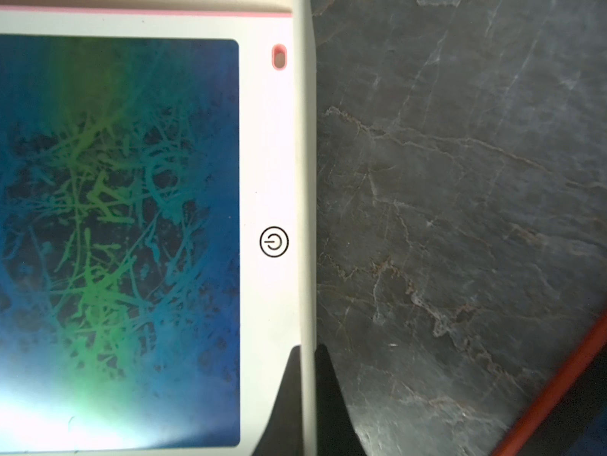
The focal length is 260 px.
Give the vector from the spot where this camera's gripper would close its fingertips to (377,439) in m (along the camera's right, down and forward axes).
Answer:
(0.030, 0.040, 0.018)

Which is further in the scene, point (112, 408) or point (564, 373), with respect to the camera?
point (112, 408)

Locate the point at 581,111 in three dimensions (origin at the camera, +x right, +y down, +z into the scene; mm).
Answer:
(105, -41, 92)

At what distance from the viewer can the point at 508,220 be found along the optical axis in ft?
0.326

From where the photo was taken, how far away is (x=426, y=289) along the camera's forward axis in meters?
0.110

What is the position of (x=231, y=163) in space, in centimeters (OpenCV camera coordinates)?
(-3.1, -2.7, 11.2)

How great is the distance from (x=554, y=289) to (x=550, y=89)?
7.2 centimetres

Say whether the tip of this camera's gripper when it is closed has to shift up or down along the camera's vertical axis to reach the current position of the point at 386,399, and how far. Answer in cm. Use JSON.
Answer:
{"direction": "down", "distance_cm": 2.3}

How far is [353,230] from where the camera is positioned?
12.5 cm

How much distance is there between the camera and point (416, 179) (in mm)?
115

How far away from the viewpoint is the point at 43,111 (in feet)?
0.348

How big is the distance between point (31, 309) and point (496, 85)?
0.215m

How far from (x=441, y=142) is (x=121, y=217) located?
0.141 meters

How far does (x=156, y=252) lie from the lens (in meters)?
0.109

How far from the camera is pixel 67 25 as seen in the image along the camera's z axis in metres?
0.108

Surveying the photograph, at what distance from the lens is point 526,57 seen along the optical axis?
0.327ft

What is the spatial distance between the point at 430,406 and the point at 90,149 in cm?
17.2

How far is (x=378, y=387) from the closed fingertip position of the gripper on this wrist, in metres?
0.041

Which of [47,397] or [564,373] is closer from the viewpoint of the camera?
[564,373]

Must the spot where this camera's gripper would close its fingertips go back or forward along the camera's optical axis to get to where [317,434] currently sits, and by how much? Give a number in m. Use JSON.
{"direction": "back", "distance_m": 0.035}

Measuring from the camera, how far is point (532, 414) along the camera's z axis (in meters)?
0.090

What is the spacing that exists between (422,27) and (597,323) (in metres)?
0.132

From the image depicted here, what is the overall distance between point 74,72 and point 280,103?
0.277 ft

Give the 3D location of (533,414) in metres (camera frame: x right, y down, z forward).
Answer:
(0.082, 0.062, 0.090)
